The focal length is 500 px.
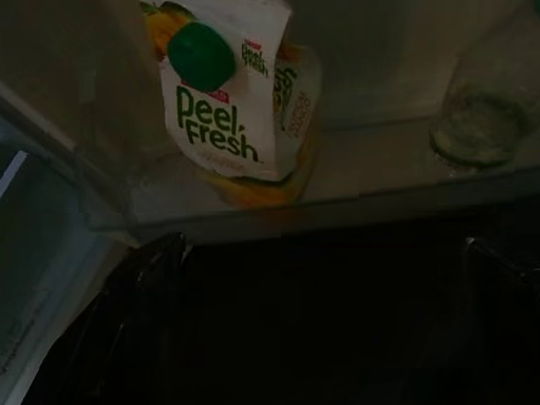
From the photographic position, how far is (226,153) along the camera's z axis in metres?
0.234

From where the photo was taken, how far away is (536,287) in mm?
80

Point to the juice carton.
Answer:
(226, 78)

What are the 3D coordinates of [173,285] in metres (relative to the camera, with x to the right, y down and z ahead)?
(-0.020, 0.017, 0.104)

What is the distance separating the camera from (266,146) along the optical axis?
22.6cm

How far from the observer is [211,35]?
18.7 cm

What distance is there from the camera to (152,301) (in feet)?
0.296

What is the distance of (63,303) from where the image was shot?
38.0 centimetres

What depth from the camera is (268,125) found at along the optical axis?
0.215m

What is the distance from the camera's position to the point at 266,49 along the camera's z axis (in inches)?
7.24
